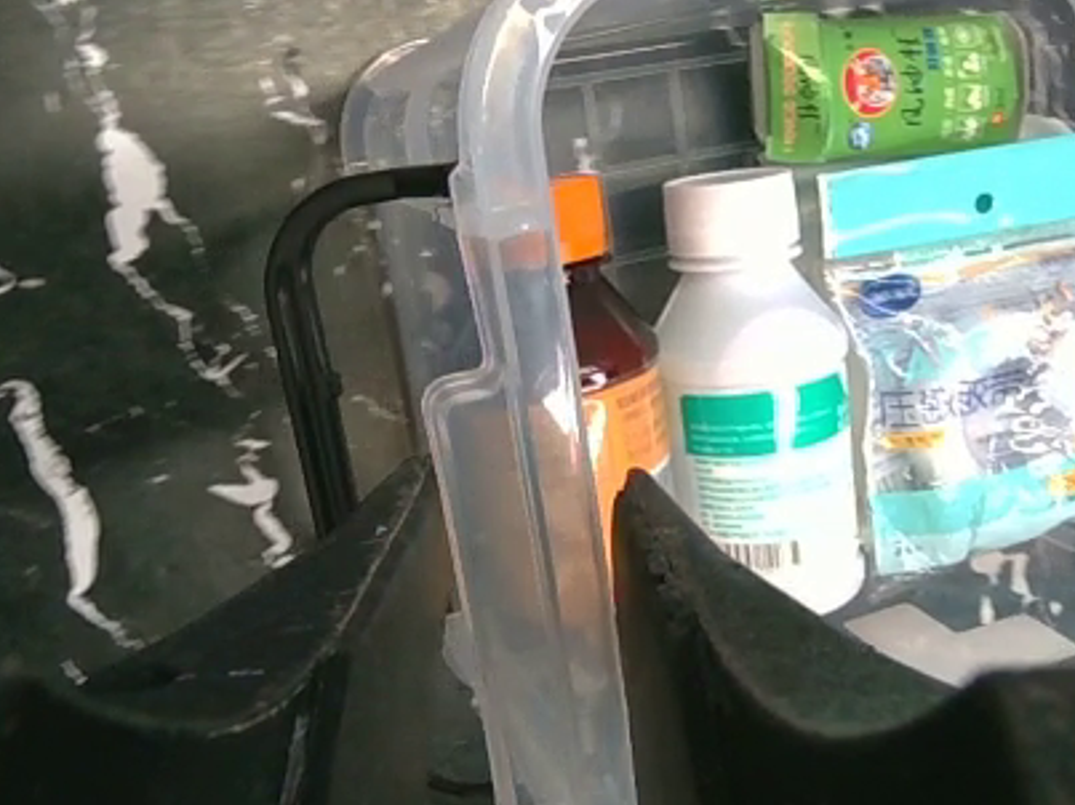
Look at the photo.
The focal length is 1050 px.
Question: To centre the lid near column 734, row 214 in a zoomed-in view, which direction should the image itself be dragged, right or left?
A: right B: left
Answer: B

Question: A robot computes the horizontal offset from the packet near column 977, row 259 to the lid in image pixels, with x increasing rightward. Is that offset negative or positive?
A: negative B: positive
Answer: A

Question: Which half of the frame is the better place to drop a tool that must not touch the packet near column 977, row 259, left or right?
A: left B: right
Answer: A

